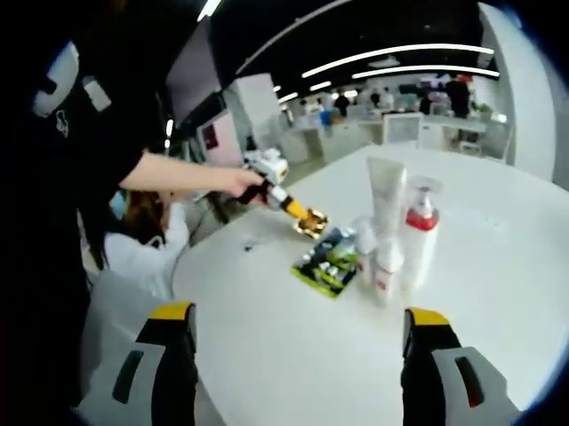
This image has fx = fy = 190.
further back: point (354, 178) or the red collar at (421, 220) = Point (354, 178).
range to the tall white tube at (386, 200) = 21.5 cm.
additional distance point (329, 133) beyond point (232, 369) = 245.6 cm.
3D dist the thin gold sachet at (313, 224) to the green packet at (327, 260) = 10.1 cm.
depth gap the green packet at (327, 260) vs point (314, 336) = 11.8 cm.
